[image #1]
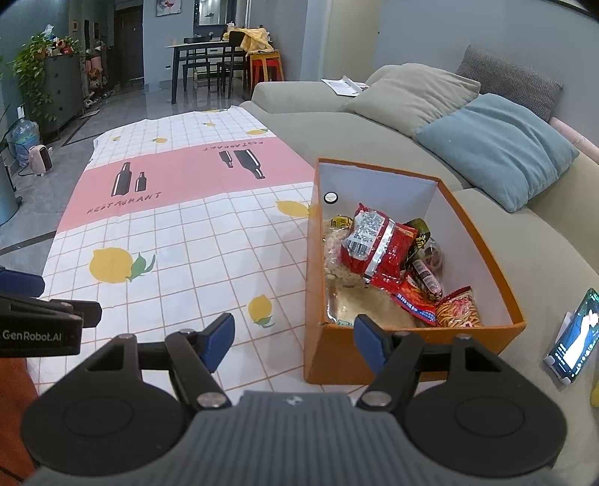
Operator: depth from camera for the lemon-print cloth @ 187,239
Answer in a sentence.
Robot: The camera sees the lemon-print cloth @ 187,239 at a depth of 40.7 centimeters.
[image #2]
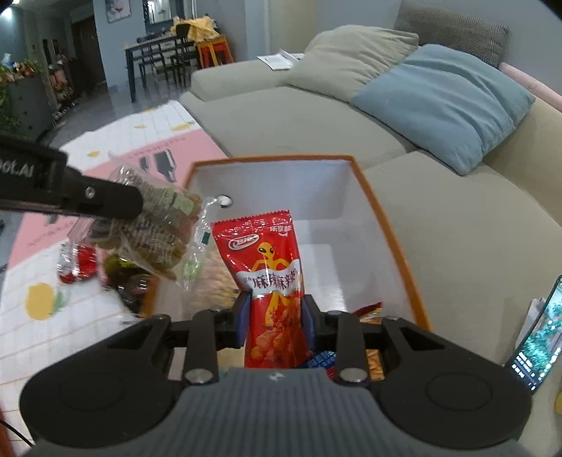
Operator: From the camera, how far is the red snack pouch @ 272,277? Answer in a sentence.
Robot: Measured from the camera, the red snack pouch @ 272,277 is 14.1 centimeters away.
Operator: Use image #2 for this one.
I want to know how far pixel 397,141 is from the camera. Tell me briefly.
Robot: The depth at pixel 397,141 is 57.0 centimeters.
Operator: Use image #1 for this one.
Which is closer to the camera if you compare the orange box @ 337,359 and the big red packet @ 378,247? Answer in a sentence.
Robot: Of the orange box @ 337,359 and the big red packet @ 378,247, the lower depth value goes to the orange box.
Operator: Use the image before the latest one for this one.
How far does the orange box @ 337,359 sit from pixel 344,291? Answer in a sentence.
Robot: The actual distance between pixel 344,291 and the orange box @ 337,359 is close to 11.1 centimeters.
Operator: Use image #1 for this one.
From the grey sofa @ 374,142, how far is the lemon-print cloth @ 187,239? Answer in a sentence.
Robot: Measured in 3D, the distance from the grey sofa @ 374,142 to the lemon-print cloth @ 187,239 is 63.5 centimeters.
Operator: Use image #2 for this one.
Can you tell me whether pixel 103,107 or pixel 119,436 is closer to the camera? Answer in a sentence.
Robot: Checking pixel 103,107 against pixel 119,436, the one with less depth is pixel 119,436.
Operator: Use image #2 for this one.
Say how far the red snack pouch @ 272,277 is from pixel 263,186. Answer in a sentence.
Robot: In the real scene, the red snack pouch @ 272,277 and pixel 263,186 are separated by 22.1 centimeters, point to point.
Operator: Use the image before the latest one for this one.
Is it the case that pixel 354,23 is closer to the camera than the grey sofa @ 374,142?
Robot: No
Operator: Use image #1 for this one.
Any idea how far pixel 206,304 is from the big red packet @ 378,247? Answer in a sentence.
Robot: distance from pixel 206,304 to the big red packet @ 378,247 is roughly 21.2 centimeters
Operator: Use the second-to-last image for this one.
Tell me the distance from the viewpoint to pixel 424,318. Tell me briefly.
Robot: Looking through the camera, pixel 424,318 is about 27.2 centimeters away.
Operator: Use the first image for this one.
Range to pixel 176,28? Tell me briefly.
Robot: Pixel 176,28 sits 311.7 centimeters from the camera.
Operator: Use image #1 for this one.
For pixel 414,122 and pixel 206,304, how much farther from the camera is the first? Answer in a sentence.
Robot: Along the optical axis, pixel 414,122 is offset behind pixel 206,304 by 50.0 centimeters.
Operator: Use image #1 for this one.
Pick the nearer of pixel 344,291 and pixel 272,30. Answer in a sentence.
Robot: Of pixel 344,291 and pixel 272,30, the one in front from the camera's view is pixel 344,291.
